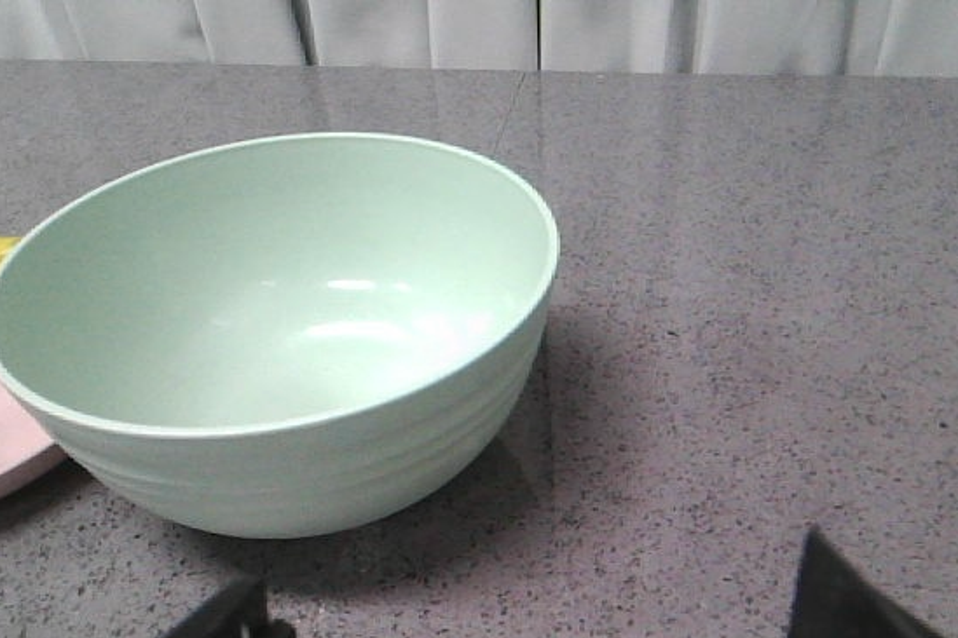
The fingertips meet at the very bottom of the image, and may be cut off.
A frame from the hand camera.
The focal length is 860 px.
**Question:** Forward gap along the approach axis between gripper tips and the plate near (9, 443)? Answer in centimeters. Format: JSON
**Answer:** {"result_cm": 24.1}

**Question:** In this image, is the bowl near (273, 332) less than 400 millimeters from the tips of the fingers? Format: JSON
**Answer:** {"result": true}

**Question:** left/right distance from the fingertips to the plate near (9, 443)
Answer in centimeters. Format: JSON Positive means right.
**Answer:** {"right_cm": -22.2}

